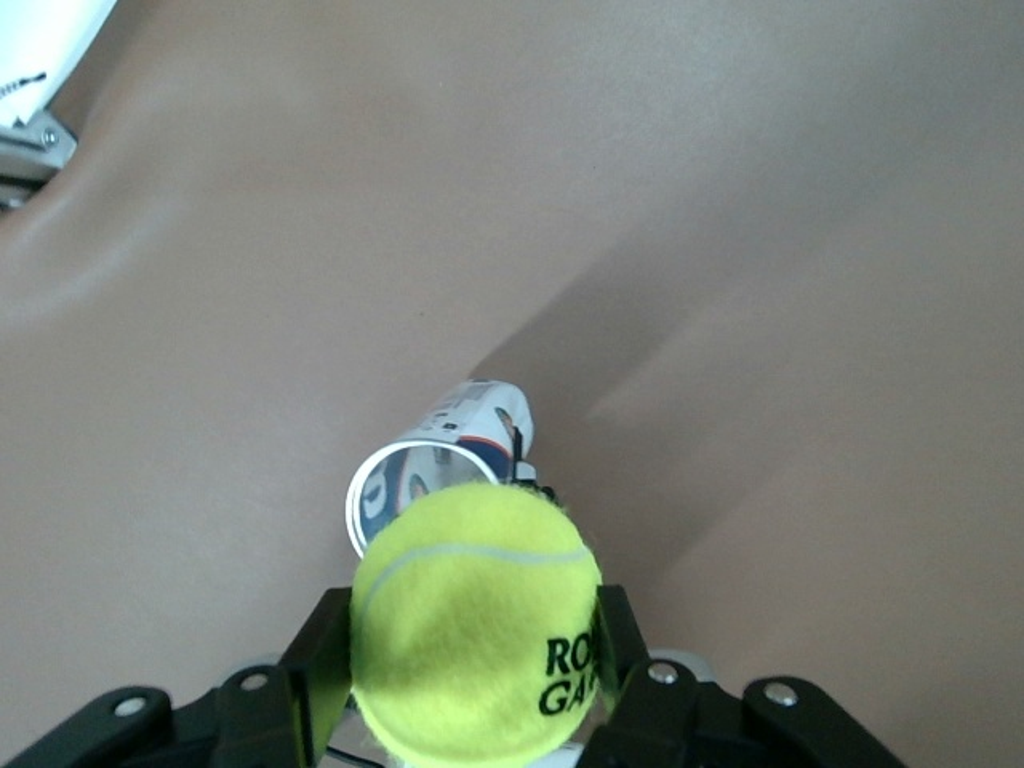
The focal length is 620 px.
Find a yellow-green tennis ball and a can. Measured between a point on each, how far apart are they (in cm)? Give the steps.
Yellow-green tennis ball: at (474, 591), depth ≈ 13.1 cm
Can: at (460, 444), depth ≈ 28.2 cm
Offset in the image plane ≈ 2.4 cm
Depth offset = 28.2 − 13.1 = 15.1 cm
Total distance = √(offset in the image plane² + depth offset²) = √(2.4² + 15.1²) = 15.3 cm
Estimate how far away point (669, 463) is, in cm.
48.8
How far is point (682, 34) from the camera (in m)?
0.426
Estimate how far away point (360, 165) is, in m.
0.456
